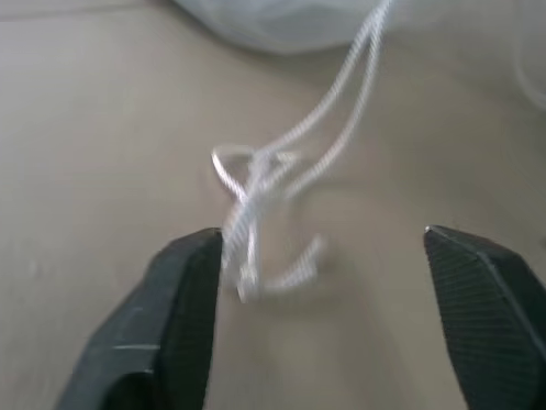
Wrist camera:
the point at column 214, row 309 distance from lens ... 10 cm
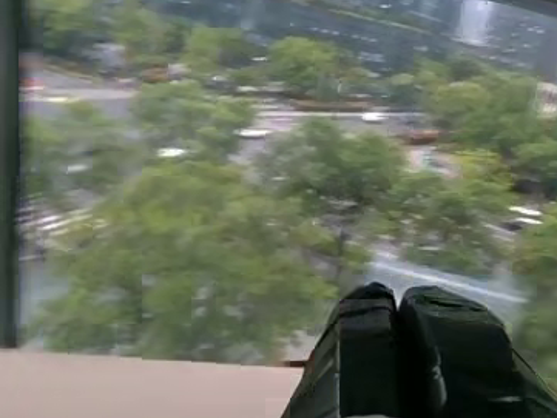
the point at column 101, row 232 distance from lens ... 92 cm
